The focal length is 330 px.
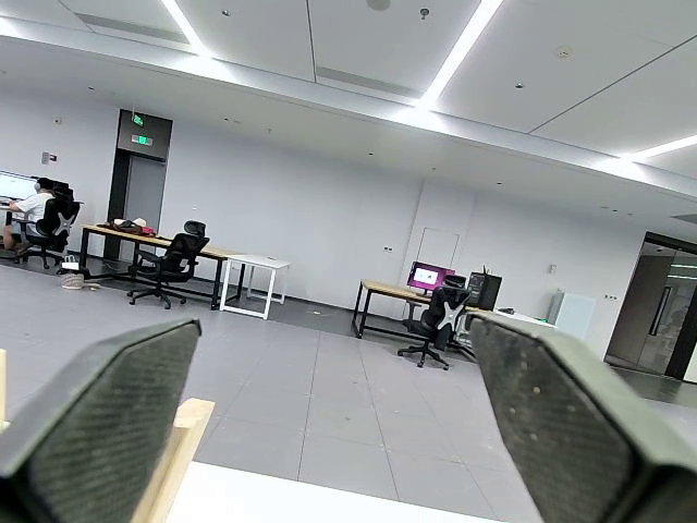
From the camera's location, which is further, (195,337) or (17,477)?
(195,337)

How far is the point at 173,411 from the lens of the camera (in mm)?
83

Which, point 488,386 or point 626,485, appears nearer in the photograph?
point 626,485

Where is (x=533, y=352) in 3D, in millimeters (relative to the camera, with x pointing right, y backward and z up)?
(39, -68, -13)

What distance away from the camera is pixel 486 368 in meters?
0.09

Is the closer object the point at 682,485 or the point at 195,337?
the point at 682,485

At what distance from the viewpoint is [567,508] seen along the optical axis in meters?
0.06

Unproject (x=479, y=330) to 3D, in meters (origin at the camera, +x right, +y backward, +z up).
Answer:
(0.037, -0.088, -0.011)

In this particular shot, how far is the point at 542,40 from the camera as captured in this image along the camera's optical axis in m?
2.11

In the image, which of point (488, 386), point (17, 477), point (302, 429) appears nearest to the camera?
point (17, 477)

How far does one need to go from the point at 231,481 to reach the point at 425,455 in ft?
4.95

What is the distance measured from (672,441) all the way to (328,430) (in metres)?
1.83

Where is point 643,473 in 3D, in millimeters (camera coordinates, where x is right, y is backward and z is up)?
(44, -47, -27)

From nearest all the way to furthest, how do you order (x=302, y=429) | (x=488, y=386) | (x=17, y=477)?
(x=17, y=477) → (x=488, y=386) → (x=302, y=429)

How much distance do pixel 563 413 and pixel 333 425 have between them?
6.105 feet

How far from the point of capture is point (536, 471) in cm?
6.8

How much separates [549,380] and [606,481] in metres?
0.02

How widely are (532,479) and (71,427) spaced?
3.42 inches

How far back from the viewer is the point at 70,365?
0.200 ft

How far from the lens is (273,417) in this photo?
173.7cm

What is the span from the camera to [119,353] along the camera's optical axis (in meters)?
0.06

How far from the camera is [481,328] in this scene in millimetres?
87

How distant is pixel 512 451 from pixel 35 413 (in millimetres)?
92
